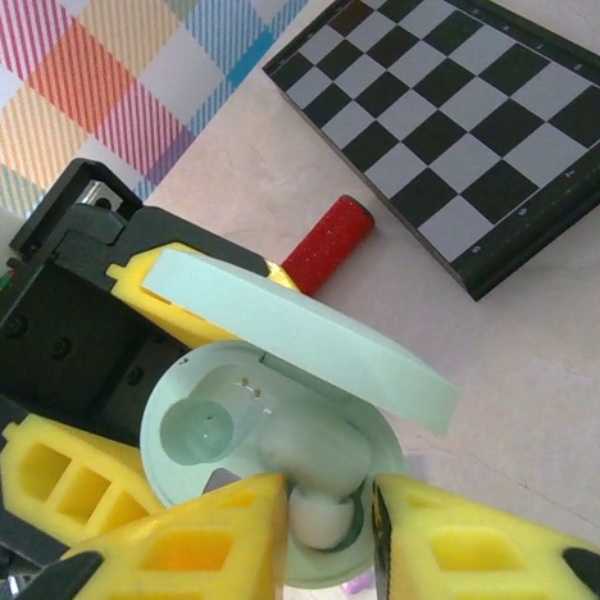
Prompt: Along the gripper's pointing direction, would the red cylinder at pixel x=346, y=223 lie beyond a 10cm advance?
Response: Yes

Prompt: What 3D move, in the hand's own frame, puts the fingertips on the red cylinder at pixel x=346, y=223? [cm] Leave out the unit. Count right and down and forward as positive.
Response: 1.8, 5.1, 34.7

